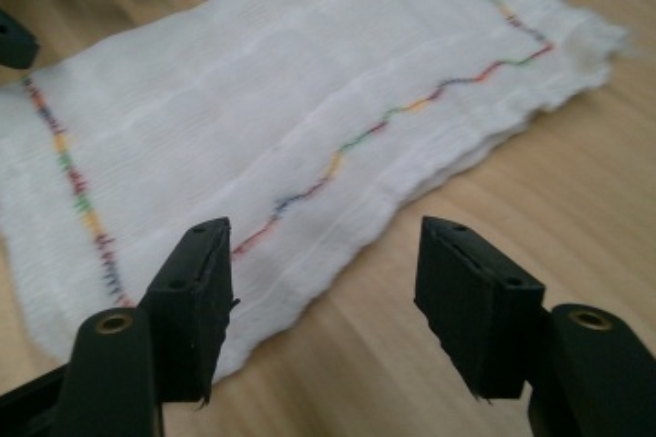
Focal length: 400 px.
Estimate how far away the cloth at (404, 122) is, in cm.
17.8
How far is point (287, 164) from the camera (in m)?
0.156
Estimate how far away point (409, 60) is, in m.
0.188
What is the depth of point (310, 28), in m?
0.199
